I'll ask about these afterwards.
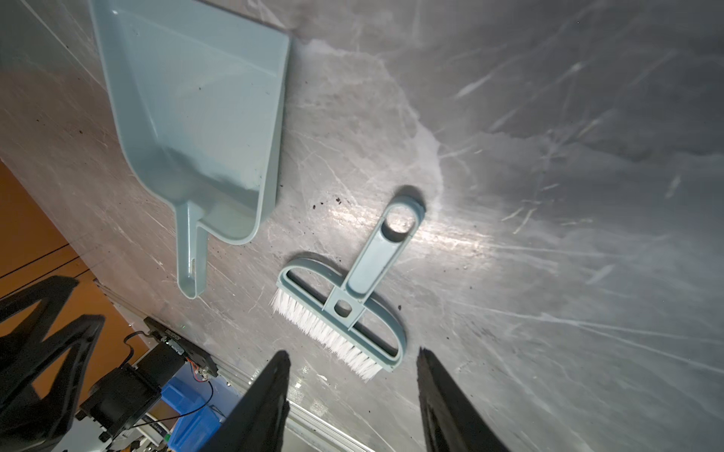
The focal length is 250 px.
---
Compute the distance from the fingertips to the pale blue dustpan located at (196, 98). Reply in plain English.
approx 16.1 cm
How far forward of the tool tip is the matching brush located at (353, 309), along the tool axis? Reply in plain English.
Roughly 7.3 cm.
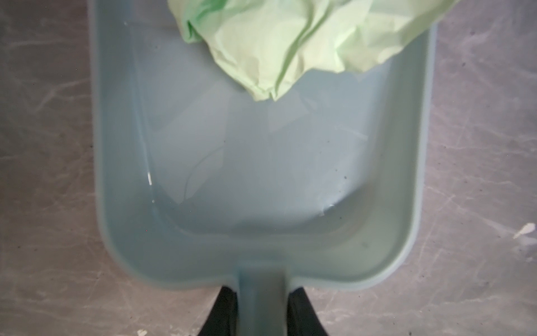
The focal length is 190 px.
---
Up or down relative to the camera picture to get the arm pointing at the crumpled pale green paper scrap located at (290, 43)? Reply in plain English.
Shift up.
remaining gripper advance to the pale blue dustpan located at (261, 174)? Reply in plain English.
Still 2.1 cm.
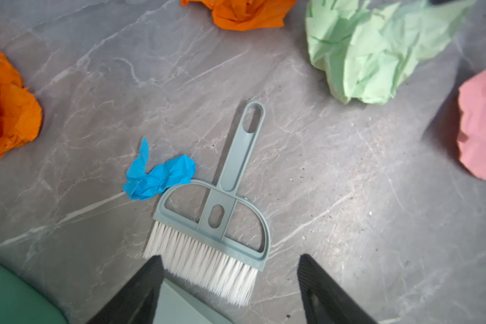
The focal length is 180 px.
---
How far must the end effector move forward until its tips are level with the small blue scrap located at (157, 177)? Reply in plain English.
Estimated 8.7 cm.
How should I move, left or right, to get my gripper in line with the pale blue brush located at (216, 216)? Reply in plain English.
I'd say left.
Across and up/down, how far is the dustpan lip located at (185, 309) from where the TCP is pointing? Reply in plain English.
About 4.2 cm to the left and 10.5 cm down.
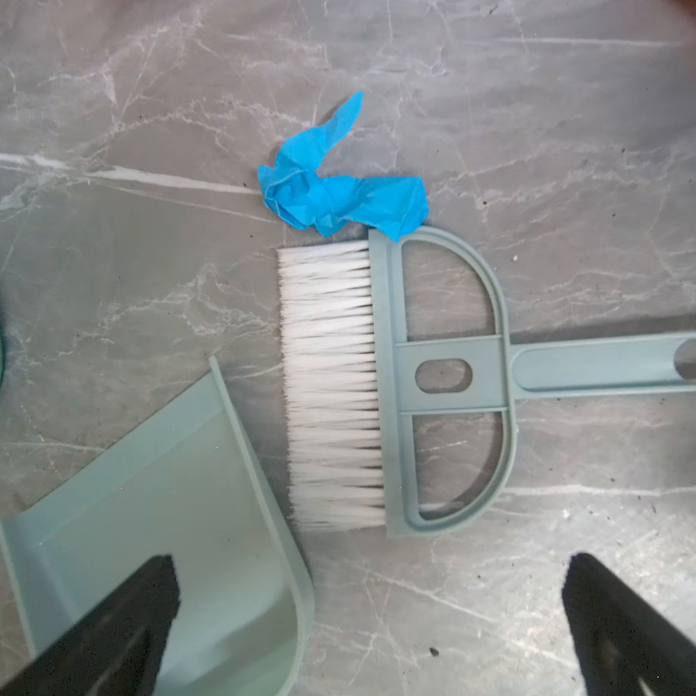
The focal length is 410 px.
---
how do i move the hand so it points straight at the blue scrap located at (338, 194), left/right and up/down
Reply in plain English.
Needs 1.1 cm to the left and 6.5 cm up to point at the blue scrap located at (338, 194).
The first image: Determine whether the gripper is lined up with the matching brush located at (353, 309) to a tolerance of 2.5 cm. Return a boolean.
False
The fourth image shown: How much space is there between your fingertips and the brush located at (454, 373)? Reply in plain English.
Around 8.1 cm to the brush located at (454, 373).
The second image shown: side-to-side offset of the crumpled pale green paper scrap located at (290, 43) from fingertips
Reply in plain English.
Close to 1.0 cm to the right.
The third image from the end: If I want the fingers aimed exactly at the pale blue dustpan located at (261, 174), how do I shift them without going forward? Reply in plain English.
Just 0.1 cm to the right and 4.1 cm up.
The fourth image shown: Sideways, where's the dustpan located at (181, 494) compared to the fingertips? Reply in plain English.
8.1 cm to the left, approximately.
